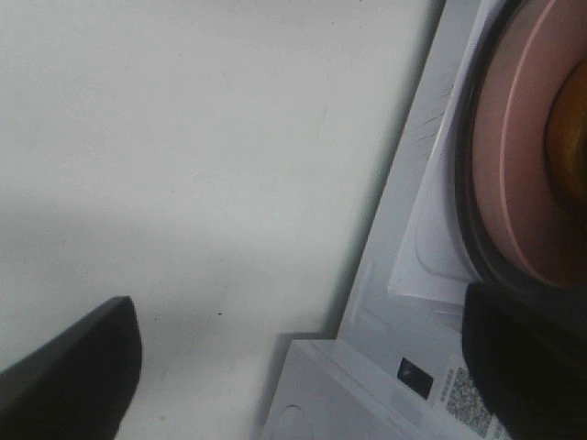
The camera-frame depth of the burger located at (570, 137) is 0.292 m.
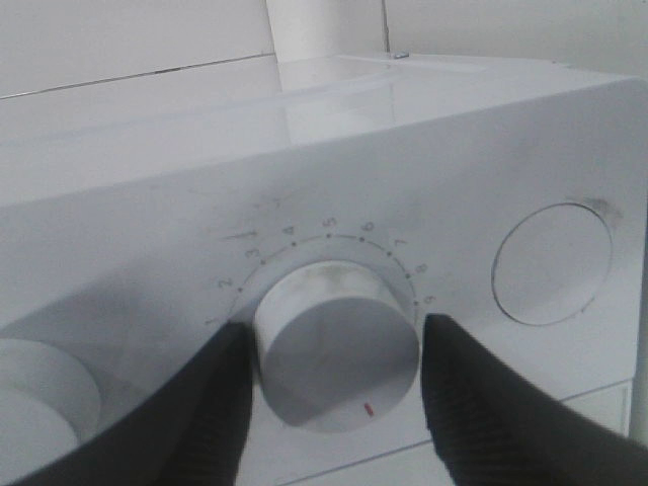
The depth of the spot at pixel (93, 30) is 0.673 m.
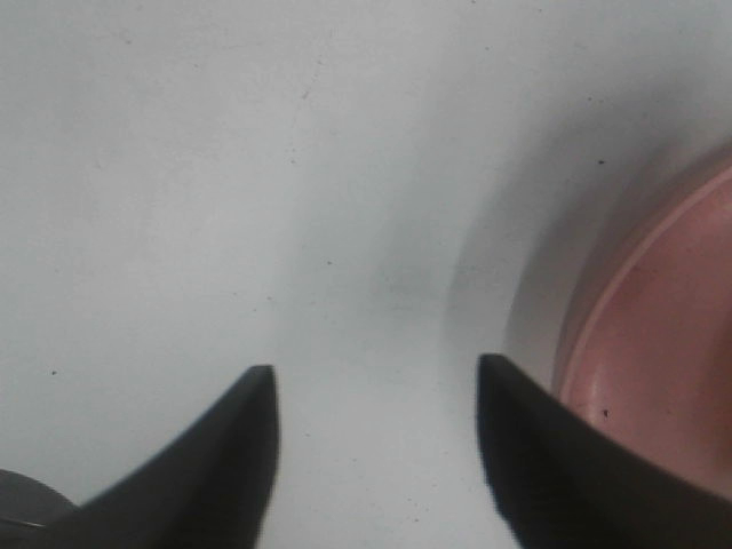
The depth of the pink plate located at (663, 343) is 0.202 m.
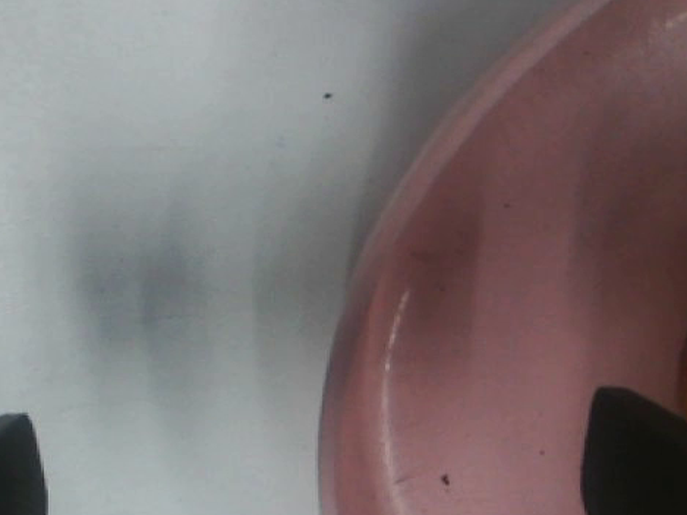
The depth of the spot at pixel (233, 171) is 0.142 m.
